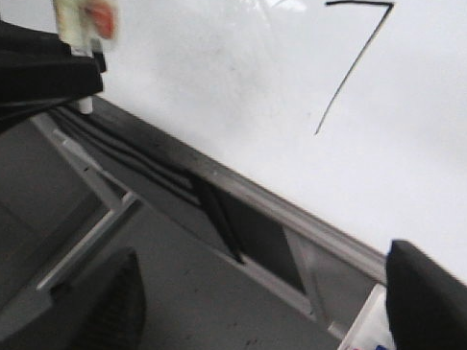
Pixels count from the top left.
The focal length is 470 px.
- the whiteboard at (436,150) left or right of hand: right
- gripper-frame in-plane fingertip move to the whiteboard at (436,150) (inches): 4 right, 1 down
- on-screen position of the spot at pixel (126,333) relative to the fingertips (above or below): below
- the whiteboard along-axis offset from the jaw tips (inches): 6
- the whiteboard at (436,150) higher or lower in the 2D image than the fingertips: higher
